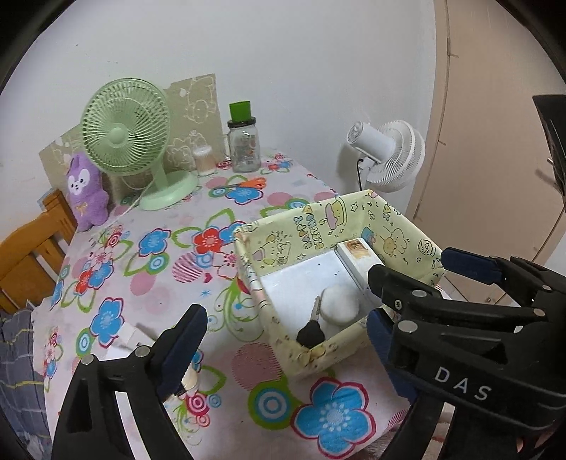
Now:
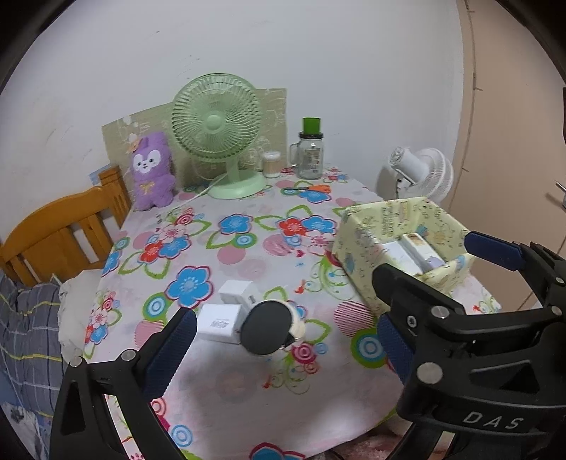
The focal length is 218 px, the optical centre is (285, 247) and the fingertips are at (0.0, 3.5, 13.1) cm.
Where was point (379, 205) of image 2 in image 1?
[291, 215]
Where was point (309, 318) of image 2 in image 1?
[205, 365]
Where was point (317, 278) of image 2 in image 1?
[220, 311]
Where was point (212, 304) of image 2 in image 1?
[113, 347]
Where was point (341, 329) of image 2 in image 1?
[237, 381]
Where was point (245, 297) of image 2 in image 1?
[131, 345]
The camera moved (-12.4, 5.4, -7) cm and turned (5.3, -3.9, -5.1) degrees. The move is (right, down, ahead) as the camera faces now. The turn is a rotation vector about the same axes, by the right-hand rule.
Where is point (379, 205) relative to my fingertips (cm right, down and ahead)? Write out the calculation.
Same point in image 1: (291, 215)
Lens distortion: too large to triangulate
Depth by eye: about 31.6 cm
Right of the camera: about 14.8 cm
Down from the camera: about -6.5 cm
Offset = (right, down, depth) - fingertips = (14.8, -6.5, 31.6) - (0.0, 3.5, 13.1) = (14.8, -10.0, 18.5) cm
Between the fingers? no
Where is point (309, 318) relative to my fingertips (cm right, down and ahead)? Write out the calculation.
Same point in image 1: (205, 365)
Lens distortion: too large to triangulate
Depth by eye: about 27.9 cm
Right of the camera: about 3.2 cm
Down from the camera: about 9.6 cm
Offset = (right, down, depth) - fingertips = (3.2, 9.6, 27.9) - (0.0, 3.5, 13.1) = (3.2, 6.1, 14.8) cm
Between the fingers? no
